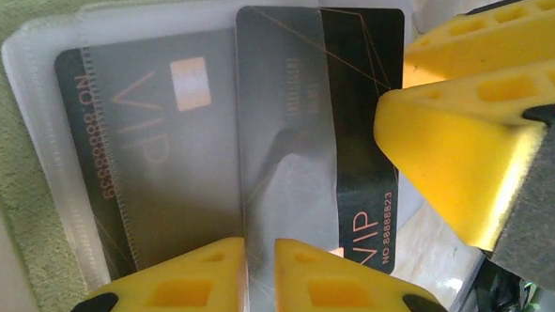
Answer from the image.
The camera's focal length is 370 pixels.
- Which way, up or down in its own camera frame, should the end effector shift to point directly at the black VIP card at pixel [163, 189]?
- up
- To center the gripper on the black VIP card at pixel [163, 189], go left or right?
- left
